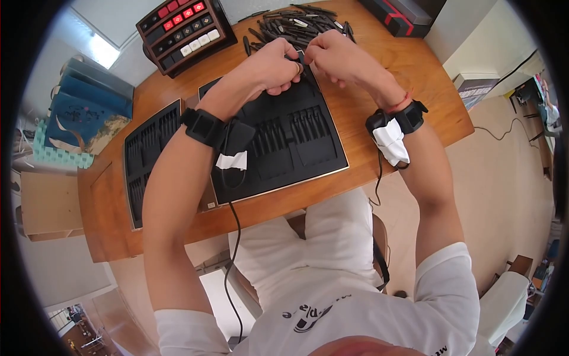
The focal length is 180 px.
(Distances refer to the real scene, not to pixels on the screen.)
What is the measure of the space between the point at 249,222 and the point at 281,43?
29.8 centimetres

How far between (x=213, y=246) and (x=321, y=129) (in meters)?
1.295

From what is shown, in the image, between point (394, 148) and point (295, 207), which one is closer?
point (394, 148)

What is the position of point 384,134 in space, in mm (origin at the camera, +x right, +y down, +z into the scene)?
(122, -56, 210)

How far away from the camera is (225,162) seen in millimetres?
216

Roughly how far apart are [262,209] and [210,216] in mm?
102

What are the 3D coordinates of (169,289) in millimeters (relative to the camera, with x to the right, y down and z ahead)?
(-151, 139, 155)

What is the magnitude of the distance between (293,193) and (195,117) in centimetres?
18.5

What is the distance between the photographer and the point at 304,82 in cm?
28.4

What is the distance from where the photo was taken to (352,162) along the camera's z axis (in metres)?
0.289

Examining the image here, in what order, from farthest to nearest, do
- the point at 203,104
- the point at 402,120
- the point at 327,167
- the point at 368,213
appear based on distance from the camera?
the point at 368,213 → the point at 327,167 → the point at 402,120 → the point at 203,104

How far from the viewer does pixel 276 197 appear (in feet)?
0.956

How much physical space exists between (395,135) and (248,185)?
0.762ft

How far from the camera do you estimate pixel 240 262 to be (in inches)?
20.09

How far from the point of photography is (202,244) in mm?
1230

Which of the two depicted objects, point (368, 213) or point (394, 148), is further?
point (368, 213)

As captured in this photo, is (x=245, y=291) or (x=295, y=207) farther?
(x=245, y=291)

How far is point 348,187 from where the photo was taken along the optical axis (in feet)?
0.954

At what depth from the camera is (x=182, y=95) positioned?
0.339 m

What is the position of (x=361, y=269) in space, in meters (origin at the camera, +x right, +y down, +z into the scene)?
(0.197, 0.255, 0.431)

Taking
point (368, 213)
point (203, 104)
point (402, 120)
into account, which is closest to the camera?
point (203, 104)

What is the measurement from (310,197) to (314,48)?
0.783ft

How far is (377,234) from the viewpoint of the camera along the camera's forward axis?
52.3cm
